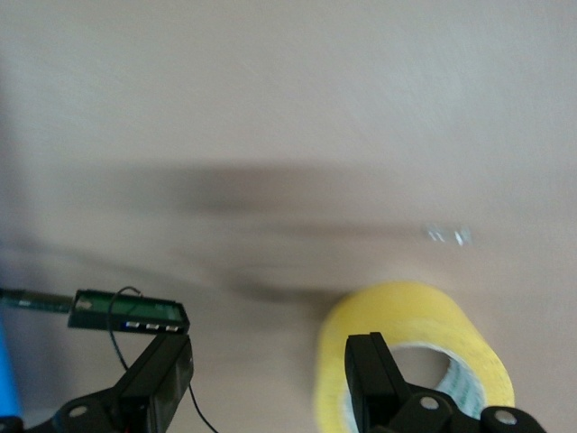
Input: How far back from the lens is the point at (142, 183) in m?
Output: approx. 0.227m
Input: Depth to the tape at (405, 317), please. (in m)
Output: approx. 0.190m
